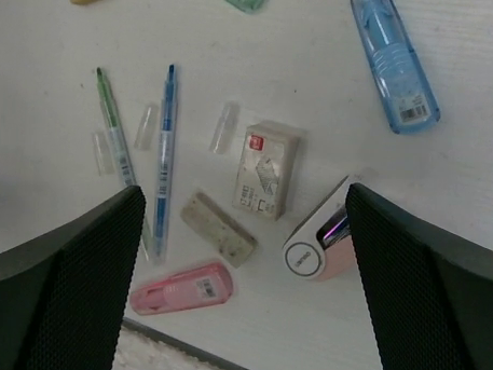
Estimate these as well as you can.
Input: Gripper fingertips — closer to the green pen @ (117, 138) or the white sleeved eraser @ (265, 170)?
Output: The white sleeved eraser
Input: Work out how far left or right the blue marker @ (394, 57) is from the claw.
Output: Right: 78mm
Input: If the gripper moves 40mm in the direction it points, is it still short of the pink-white tape dispenser, or not? (yes/no)
Output: No
Input: What distance is the grey eraser @ (218, 229) from the robot's fingertips?
Output: 140mm
Input: Tell me if the tool tip is pointed at the pink-white tape dispenser with no more than 48mm of miss. (yes/no)
Output: No
Input: How far should the hand move laterally to line up with the blue pen @ (164, 154)?
Output: Left: 57mm
Input: How far forward, along the gripper's axis, is the pink marker @ (182, 288) from the tips of the jaws?
Output: 24mm
Input: How far must the arm move sideways so the gripper is aligned with the pink marker @ (182, 288)?
Output: Left: 45mm
